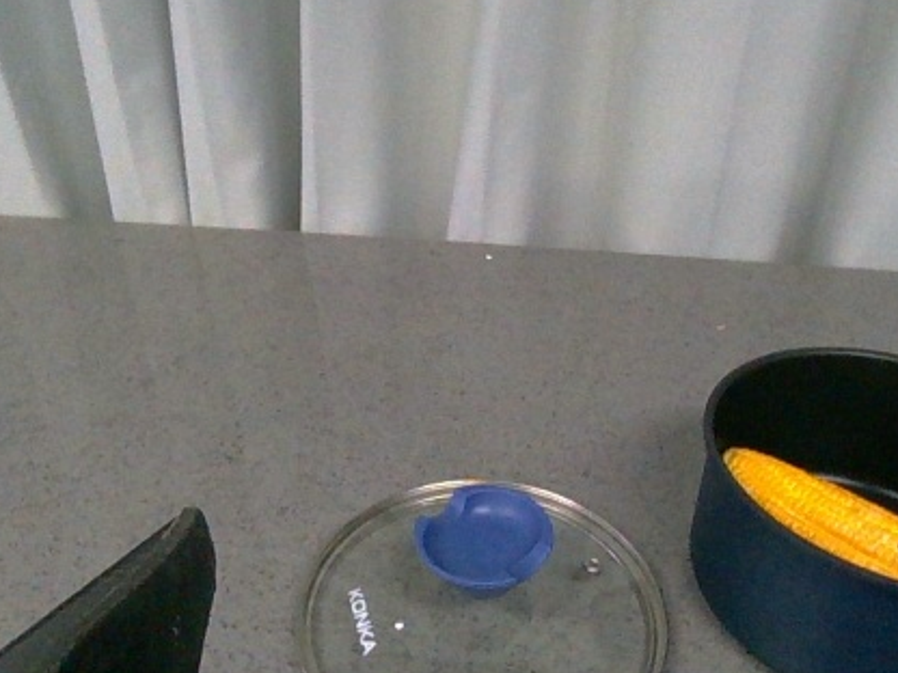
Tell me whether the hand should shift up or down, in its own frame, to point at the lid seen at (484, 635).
down
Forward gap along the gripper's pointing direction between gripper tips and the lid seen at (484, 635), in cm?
19.9
